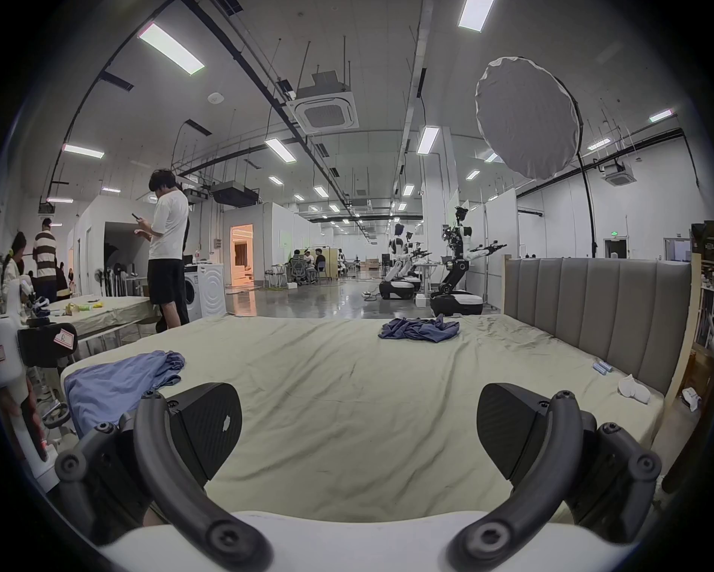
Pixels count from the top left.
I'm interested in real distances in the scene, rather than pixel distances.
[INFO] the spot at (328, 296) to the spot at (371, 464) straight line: 4.92 m
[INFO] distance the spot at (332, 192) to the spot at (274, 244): 3.25 m
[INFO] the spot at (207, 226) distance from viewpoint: 6.49 m
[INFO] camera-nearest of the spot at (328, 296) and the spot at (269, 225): the spot at (328, 296)
